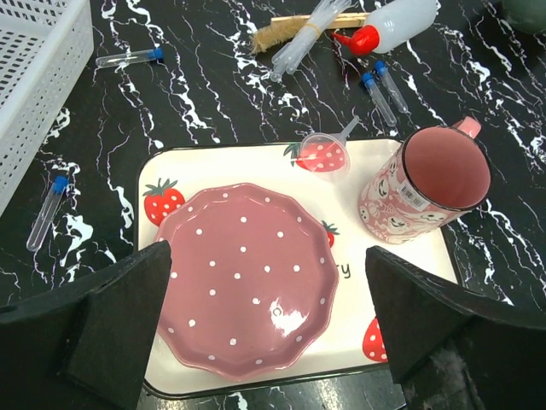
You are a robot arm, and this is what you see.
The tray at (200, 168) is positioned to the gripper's left.
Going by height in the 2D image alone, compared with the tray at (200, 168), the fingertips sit lower.
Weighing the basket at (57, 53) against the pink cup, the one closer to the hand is the pink cup.
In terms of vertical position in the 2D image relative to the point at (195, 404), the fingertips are further up.
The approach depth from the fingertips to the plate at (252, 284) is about 82 mm.
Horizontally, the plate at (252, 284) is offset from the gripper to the left.
